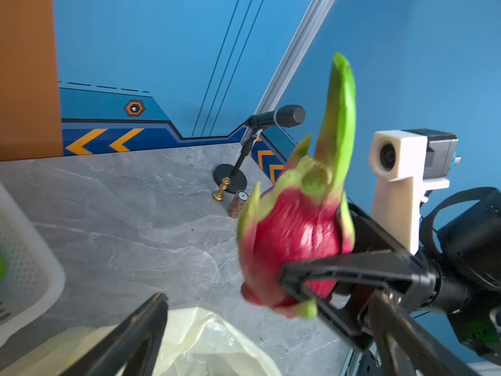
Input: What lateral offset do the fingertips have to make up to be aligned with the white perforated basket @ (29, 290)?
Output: left 0.32 meters
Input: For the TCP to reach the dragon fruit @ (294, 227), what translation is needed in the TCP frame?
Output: right 0.01 meters, up 0.01 meters, forward 0.04 meters
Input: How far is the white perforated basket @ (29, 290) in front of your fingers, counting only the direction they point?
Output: 0.13 meters
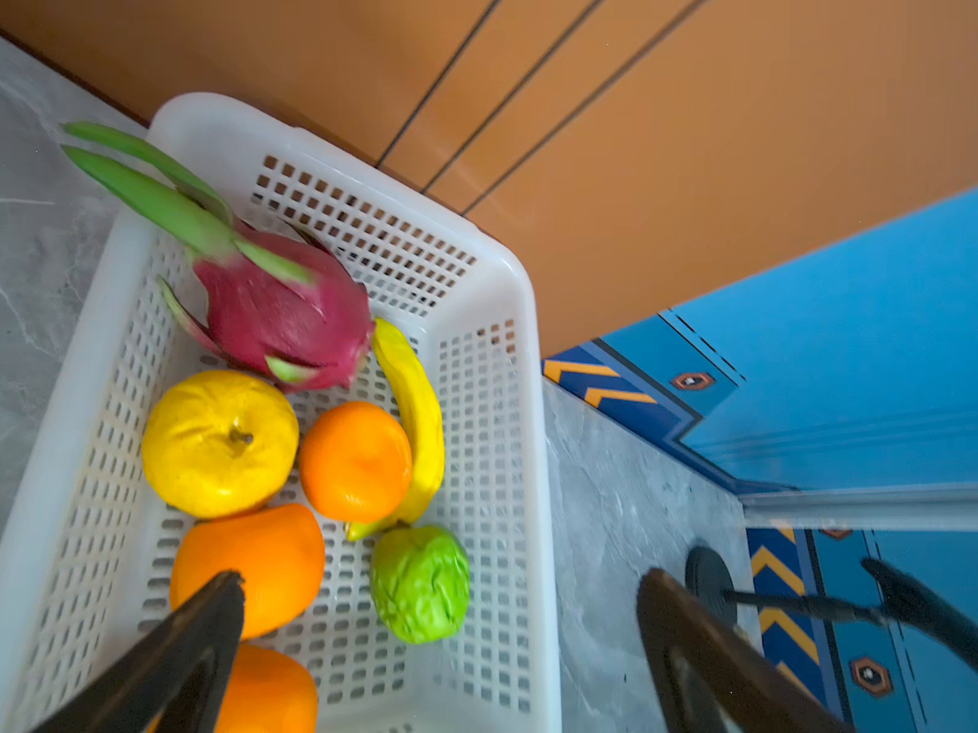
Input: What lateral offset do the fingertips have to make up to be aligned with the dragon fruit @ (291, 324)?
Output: left 0.08 meters
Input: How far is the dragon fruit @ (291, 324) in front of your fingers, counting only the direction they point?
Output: 0.15 meters
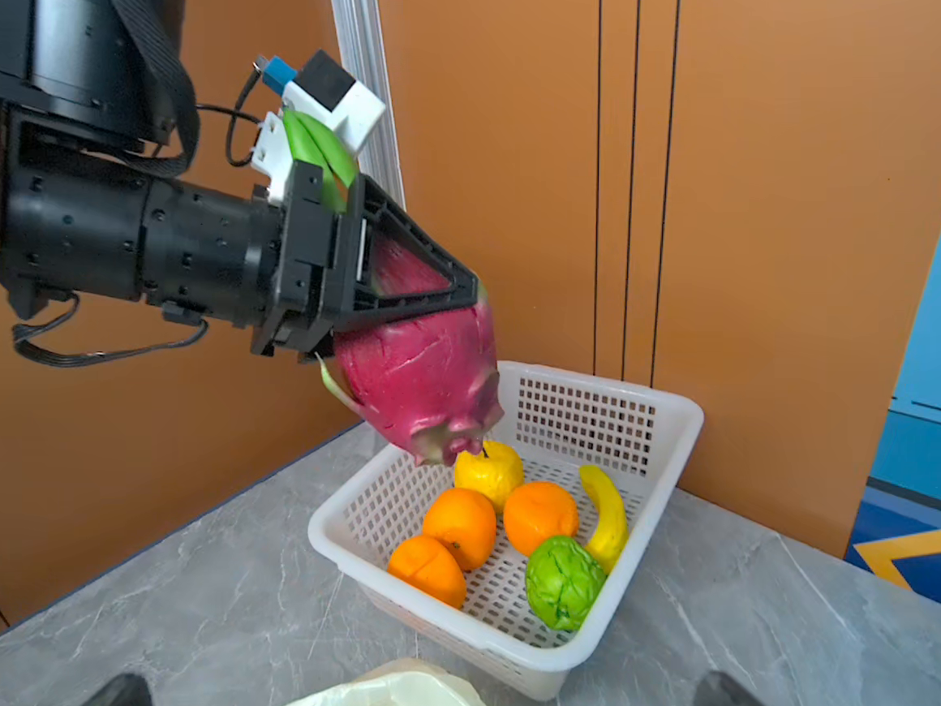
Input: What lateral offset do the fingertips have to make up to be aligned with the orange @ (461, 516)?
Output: right 0.04 meters
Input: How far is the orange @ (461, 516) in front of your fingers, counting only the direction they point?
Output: 0.37 meters
